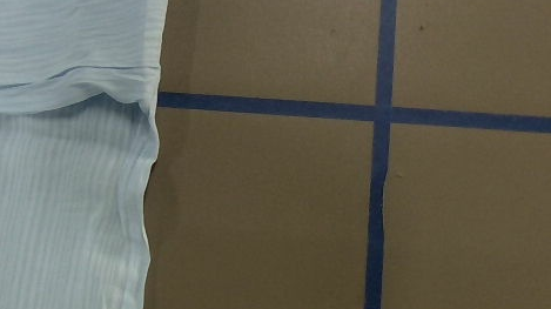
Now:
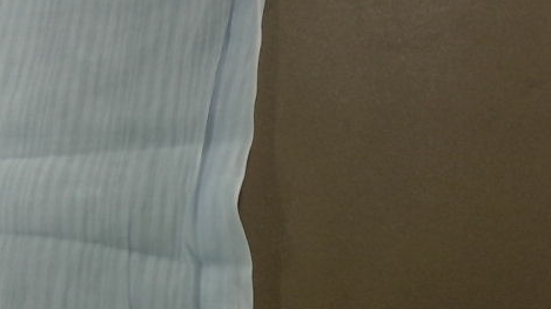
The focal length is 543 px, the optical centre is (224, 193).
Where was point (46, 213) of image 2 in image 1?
out of view
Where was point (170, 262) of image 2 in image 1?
out of view
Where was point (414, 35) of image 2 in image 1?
out of view
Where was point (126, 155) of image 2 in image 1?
out of view
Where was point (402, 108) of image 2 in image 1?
out of view
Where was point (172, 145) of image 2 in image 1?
out of view
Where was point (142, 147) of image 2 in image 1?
out of view
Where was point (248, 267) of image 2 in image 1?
out of view
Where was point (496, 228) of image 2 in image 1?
out of view
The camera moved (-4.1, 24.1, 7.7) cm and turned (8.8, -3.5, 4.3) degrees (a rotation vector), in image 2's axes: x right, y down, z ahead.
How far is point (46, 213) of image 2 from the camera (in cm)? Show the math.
Same point in image 1: out of view, so can't triangulate
Depth by eye ≈ 20.0 cm
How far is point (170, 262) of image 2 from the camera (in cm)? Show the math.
Same point in image 1: out of view, so can't triangulate
Depth by eye ≈ 18.9 cm
